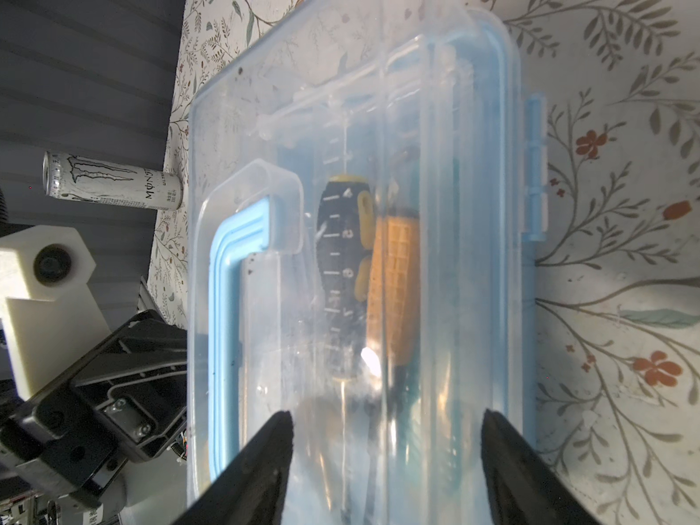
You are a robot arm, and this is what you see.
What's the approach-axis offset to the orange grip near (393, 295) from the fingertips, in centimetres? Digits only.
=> 2.5
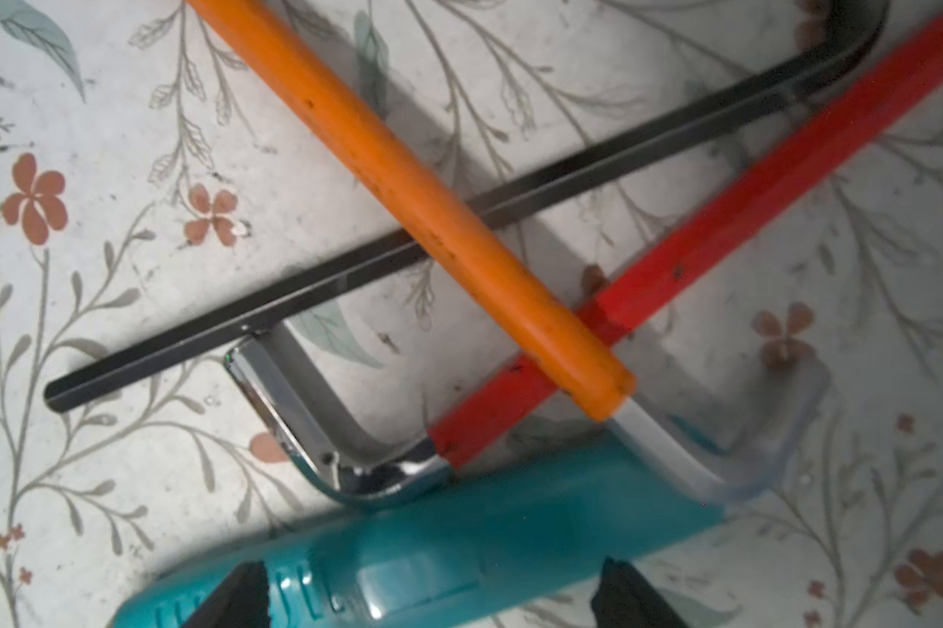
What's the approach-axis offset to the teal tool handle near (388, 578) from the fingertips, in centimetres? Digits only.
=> 1.1
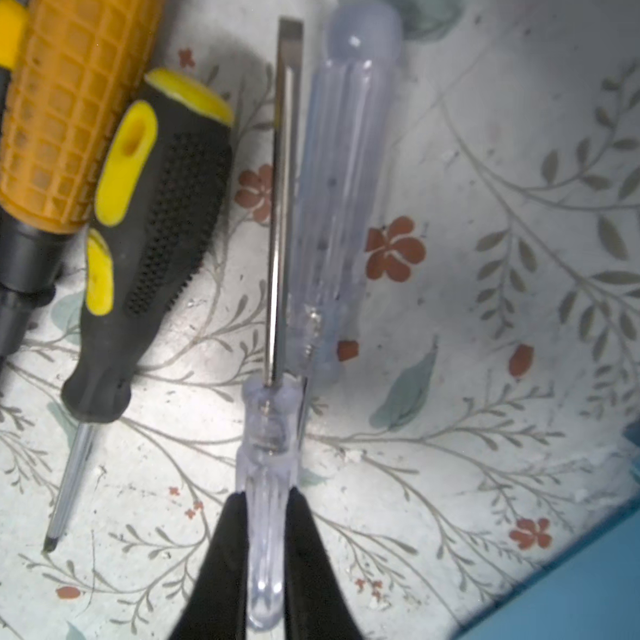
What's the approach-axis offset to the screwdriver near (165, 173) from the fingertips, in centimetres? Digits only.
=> 1.2
